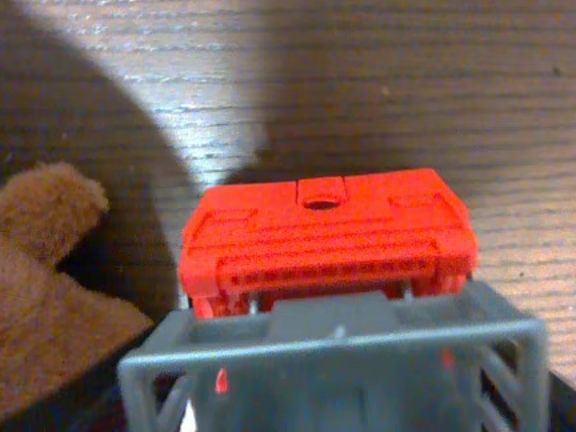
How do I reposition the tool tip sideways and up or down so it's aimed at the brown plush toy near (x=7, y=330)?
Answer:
5.8 cm left, 1.5 cm up
